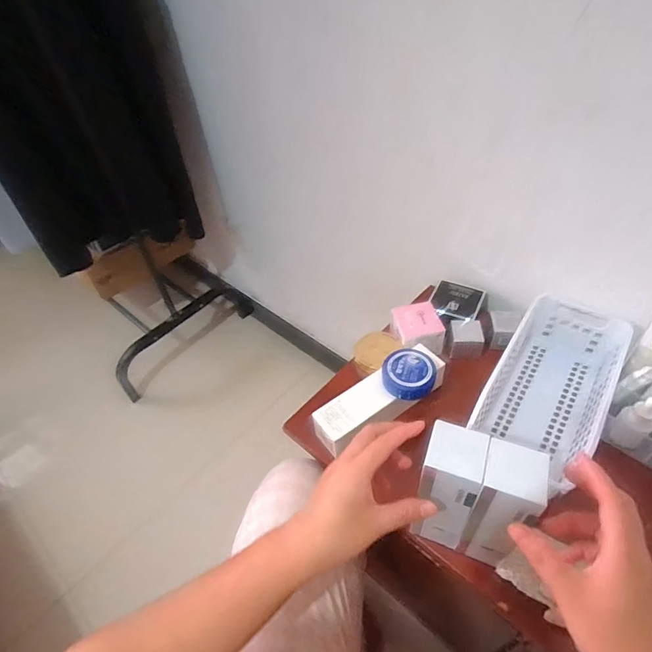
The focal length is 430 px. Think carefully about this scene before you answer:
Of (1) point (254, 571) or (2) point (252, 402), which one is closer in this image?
(1) point (254, 571)

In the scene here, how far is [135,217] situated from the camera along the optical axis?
1068mm

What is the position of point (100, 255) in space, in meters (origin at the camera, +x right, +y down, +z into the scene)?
(-0.580, -0.181, 1.096)

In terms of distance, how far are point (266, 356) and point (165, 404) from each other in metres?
0.328

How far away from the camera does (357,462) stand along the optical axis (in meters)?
0.377

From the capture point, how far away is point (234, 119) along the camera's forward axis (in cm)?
96.5

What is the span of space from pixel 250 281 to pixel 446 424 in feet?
3.116

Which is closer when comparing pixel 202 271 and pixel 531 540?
pixel 531 540

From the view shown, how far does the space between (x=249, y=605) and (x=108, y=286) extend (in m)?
1.063

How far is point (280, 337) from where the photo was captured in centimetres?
132.1

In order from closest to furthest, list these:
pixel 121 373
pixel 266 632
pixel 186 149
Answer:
pixel 266 632 → pixel 186 149 → pixel 121 373

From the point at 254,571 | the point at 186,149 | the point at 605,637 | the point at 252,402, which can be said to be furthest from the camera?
the point at 252,402

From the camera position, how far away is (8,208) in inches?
39.79

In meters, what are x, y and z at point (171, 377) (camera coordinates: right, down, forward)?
(-0.456, 0.153, 1.263)

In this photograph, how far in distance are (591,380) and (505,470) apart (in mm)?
316

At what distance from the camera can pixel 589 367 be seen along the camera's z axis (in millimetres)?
595

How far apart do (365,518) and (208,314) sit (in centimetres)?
110.5

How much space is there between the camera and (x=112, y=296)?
1.226 meters

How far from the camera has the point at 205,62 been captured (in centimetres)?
87.6

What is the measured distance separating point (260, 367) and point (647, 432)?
101.0 cm

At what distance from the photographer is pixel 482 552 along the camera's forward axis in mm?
432

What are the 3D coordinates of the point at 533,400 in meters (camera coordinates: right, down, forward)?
(0.279, 0.100, 0.574)

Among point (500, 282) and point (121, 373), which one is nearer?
point (500, 282)
